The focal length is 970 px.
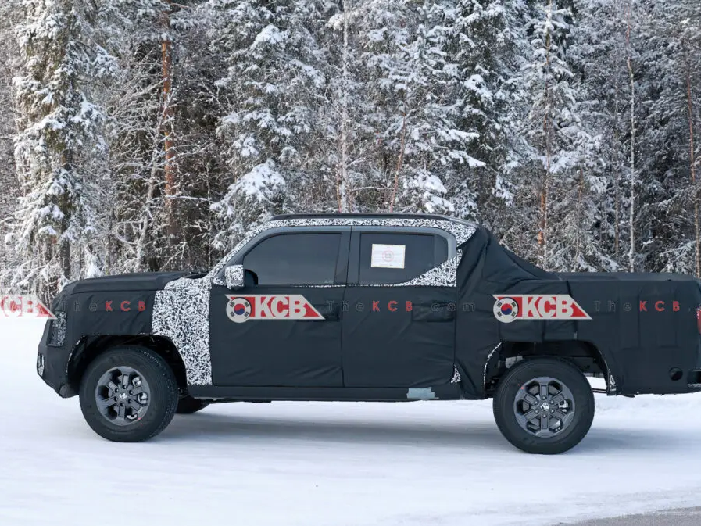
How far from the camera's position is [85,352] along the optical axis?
8.84m

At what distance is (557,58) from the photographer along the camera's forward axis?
3357 cm

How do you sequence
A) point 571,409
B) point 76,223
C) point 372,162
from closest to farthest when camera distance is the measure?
1. point 571,409
2. point 76,223
3. point 372,162

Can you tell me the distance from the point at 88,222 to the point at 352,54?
9621mm

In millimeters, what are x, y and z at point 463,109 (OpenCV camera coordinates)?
(3787, -5145, 32536)

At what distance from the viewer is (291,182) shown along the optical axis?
28326mm

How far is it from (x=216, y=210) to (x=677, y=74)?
725 inches

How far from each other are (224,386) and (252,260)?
1115 mm

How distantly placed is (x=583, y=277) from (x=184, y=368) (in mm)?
3635

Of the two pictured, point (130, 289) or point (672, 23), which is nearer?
point (130, 289)

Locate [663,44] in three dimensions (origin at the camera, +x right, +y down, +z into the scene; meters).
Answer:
(12.22, -8.53, 38.08)

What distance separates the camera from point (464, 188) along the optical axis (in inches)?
1275

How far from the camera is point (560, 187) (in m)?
35.6

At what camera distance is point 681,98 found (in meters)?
36.9

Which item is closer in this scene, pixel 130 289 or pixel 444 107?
pixel 130 289

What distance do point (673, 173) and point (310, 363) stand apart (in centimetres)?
3375

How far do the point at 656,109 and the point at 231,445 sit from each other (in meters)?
32.7

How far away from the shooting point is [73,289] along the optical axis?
8.82 metres

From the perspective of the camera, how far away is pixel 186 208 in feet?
106

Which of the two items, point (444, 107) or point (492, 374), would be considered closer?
point (492, 374)

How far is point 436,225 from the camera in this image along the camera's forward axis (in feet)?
27.8

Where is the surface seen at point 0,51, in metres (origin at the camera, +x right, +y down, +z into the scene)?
(-11.54, -6.98, 32.08)

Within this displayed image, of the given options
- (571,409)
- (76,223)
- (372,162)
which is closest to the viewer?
(571,409)
